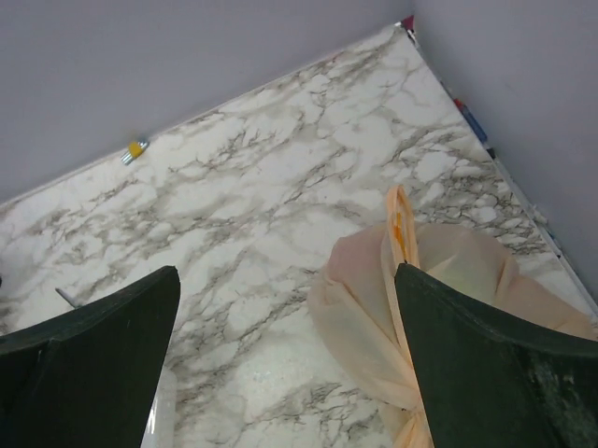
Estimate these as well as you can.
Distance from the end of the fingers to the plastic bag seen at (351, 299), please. about 23 cm
